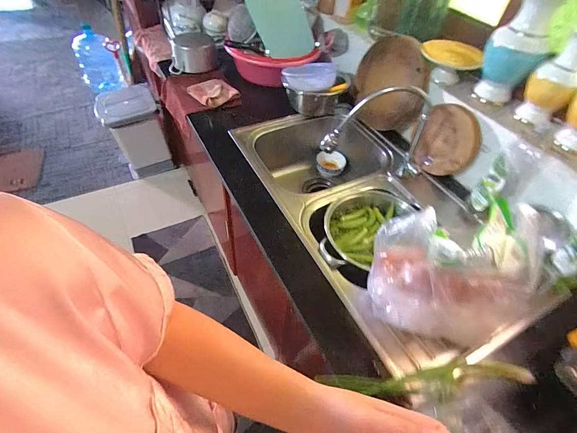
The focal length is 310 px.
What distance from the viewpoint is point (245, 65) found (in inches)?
45.90

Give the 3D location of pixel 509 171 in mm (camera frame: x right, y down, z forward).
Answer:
(527, -106, 728)

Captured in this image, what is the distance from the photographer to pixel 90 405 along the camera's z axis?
0.173 meters

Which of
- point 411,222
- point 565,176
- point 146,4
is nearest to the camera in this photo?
point 411,222

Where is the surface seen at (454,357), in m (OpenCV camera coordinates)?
(0.317, 0.271, 0.585)

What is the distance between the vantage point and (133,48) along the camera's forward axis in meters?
2.321

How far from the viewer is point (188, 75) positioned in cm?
127.4

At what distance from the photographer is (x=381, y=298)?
564 mm

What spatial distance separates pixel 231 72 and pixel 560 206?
118.0 cm

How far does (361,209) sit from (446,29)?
0.646m

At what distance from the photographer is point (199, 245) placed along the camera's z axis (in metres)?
1.672

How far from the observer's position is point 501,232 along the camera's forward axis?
51.6 centimetres

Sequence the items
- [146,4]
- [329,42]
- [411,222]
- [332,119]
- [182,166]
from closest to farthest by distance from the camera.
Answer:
[411,222] < [332,119] < [329,42] < [146,4] < [182,166]

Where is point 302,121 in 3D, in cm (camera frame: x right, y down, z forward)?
(4.9, -34.0, 109.4)

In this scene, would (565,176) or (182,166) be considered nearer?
(565,176)

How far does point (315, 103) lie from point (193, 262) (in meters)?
1.056

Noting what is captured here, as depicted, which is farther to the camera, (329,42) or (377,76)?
(329,42)

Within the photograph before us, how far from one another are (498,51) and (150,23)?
1512mm

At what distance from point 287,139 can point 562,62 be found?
0.803m

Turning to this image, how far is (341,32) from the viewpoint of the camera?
3.792 feet

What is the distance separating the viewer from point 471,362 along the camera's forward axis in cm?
57.0

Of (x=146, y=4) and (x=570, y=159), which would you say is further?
(x=146, y=4)

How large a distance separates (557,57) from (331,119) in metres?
0.602
